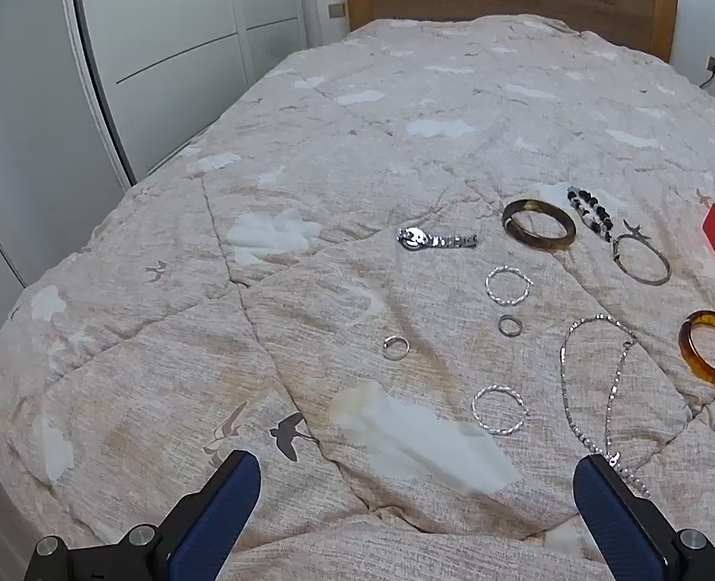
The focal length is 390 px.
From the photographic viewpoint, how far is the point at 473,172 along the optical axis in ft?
1.446

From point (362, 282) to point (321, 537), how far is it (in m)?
0.212

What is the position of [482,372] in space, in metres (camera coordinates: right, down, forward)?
(0.090, 0.058, 0.264)

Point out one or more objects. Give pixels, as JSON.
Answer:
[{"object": "amber bangle", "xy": [713, 349]}, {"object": "silver chain necklace", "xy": [596, 382]}, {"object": "dark brown bangle", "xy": [538, 223]}]

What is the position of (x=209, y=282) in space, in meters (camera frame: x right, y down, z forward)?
(-0.149, -0.012, 0.368)

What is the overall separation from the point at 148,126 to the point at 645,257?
3.935 feet

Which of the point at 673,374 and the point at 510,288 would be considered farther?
the point at 510,288

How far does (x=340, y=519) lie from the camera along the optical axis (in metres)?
0.200

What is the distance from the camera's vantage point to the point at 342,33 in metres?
1.706

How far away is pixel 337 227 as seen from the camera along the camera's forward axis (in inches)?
15.14

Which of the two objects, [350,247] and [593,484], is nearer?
[593,484]

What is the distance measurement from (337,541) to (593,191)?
1.476 feet

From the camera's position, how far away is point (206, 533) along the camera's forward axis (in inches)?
2.78

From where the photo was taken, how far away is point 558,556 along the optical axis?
155 mm

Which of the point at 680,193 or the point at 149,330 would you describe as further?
the point at 680,193

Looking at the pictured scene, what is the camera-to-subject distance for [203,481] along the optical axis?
0.739 ft

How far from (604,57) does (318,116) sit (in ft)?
3.578

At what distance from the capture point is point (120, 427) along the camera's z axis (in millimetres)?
264
